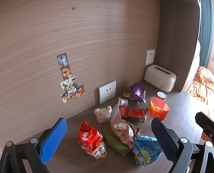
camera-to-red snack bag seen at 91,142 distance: 25.1cm.
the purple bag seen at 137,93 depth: 41.6cm.
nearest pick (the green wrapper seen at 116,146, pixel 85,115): The green wrapper seen at 116,146.
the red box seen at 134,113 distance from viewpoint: 34.4cm.
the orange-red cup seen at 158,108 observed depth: 28.2cm.
